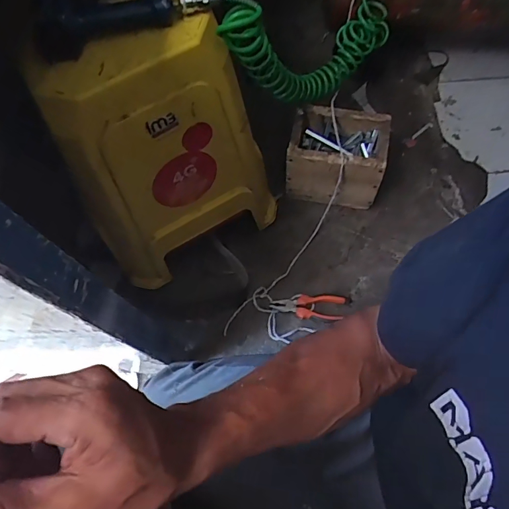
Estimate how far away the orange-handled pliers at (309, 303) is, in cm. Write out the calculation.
Edge pixels: (270, 302), (345, 304)
Real size parallel to the image plane ≈ 15.9 cm
Size in pixels = √((345 − 270)² + (304 − 302)²) = 75 px
Focal length ≈ 420 px
Distance = focal length × real size ÷ size in pixels = 420 × 15.9 ÷ 75 = 89.0 cm
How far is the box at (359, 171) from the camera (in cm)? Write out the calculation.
Edge pixels: (286, 150), (387, 165)
Real size parallel to the image plane ≈ 22.8 cm
Size in pixels = √((387 − 286)² + (165 − 150)²) = 102 px
Distance = focal length × real size ÷ size in pixels = 420 × 22.8 ÷ 102 = 93.9 cm
